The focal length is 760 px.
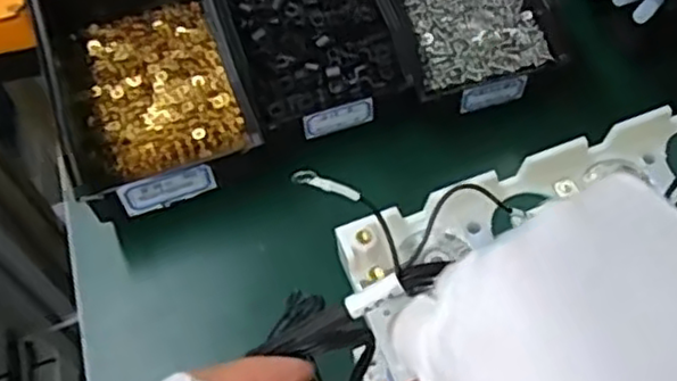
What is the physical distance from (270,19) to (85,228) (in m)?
0.17

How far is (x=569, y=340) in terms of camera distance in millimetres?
193

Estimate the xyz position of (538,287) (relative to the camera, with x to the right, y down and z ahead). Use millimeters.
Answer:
(53, 26, 199)

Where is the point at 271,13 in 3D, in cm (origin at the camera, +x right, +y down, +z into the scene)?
(-4.2, -11.4, 49.0)

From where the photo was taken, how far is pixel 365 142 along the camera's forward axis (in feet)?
1.57

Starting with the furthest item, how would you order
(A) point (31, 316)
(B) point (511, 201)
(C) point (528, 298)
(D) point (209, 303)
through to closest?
(A) point (31, 316)
(D) point (209, 303)
(B) point (511, 201)
(C) point (528, 298)

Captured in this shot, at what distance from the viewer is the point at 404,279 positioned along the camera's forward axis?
0.887ft

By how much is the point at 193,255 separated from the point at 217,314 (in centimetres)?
3.7

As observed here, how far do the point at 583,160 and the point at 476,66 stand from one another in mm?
178

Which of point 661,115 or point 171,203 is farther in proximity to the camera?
point 171,203

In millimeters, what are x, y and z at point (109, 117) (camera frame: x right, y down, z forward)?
(-141, -47, 502)

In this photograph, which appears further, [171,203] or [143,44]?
[143,44]

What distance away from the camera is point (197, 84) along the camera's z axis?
51.0cm

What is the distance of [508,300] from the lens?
0.657 ft

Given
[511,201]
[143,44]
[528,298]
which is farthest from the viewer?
[143,44]

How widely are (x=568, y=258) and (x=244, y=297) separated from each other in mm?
295

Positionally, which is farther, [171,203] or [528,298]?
[171,203]

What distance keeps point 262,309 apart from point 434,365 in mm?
263

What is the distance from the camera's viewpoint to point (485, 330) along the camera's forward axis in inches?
7.91

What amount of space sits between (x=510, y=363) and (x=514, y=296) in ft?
0.06

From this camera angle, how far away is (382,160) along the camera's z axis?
486 mm

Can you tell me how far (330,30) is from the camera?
0.49 meters

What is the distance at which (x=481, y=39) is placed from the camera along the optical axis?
1.586 ft
